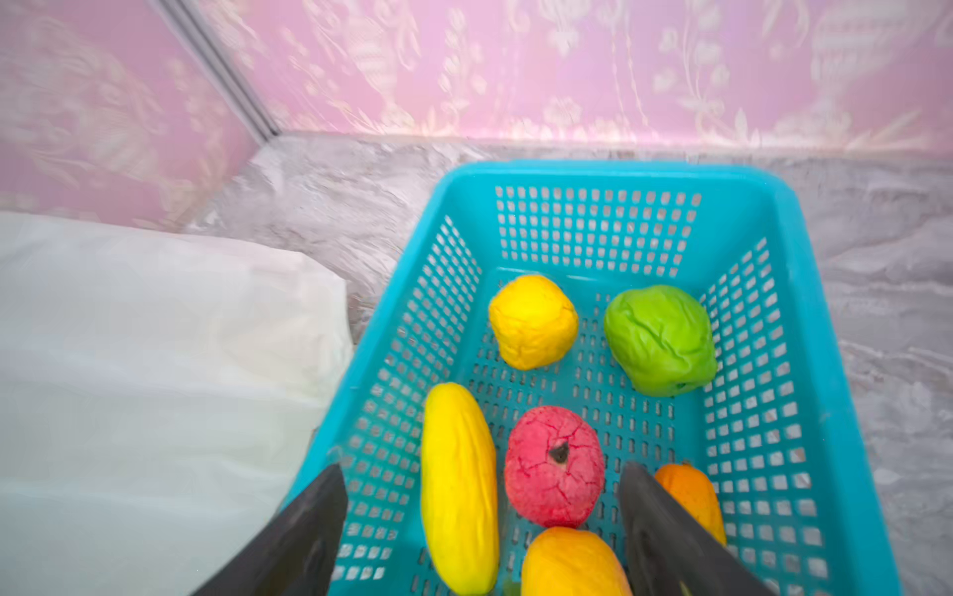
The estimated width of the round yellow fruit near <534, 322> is 6.4 cm.
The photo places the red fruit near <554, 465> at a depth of 20.3 cm.
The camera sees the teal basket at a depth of 26.5 cm.
